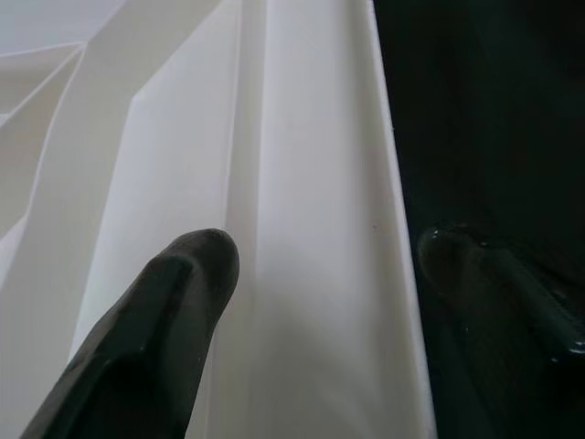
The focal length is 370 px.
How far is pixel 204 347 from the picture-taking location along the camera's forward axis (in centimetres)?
8.1

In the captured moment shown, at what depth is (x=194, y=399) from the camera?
0.076m

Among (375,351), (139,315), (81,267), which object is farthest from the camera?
(81,267)

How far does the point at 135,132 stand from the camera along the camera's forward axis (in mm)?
189

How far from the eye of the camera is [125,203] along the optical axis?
6.66 inches

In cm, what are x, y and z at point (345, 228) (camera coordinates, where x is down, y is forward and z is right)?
(0.3, 13.9, 1.7)

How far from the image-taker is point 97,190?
0.560 feet

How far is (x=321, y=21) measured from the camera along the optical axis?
0.196 metres

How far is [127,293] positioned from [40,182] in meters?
0.120

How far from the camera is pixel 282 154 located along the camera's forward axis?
163mm

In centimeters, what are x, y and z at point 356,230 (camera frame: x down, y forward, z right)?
(0.4, 13.7, 2.1)

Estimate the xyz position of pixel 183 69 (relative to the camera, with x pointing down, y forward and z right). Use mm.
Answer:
(-83, 202, -64)

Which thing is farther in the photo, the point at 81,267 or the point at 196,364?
the point at 81,267

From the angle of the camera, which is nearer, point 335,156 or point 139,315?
point 139,315

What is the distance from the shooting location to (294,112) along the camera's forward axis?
0.564 feet

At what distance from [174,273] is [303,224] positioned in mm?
79

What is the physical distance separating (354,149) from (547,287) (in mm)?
103

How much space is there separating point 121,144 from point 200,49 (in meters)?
0.070

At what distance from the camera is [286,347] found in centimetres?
12.1

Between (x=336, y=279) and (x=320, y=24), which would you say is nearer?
(x=336, y=279)

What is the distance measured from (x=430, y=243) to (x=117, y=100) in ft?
0.576

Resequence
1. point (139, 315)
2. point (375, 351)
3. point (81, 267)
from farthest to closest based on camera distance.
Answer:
point (81, 267) > point (375, 351) > point (139, 315)

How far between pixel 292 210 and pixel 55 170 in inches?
4.20
